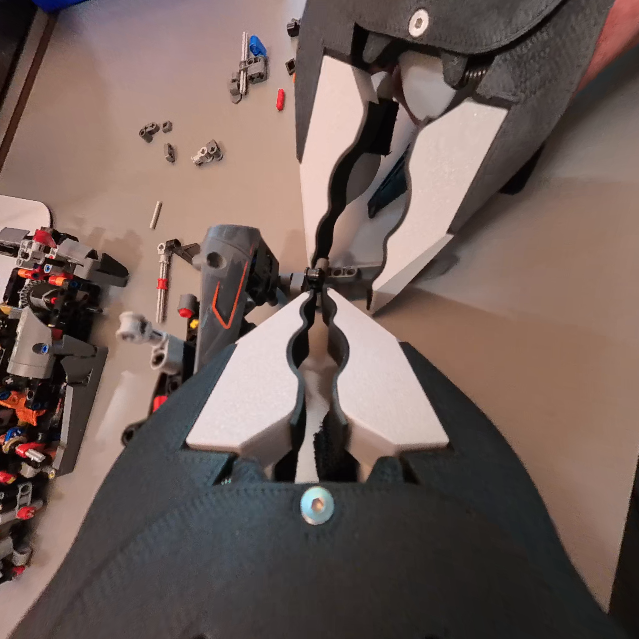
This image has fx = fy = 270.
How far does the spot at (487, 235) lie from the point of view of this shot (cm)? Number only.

15.5

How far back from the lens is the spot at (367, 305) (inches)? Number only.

6.1

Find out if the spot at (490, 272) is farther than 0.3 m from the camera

No

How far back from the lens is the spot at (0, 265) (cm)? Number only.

27.4

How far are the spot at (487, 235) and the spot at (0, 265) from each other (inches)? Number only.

17.3

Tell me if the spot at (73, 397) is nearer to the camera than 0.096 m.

No

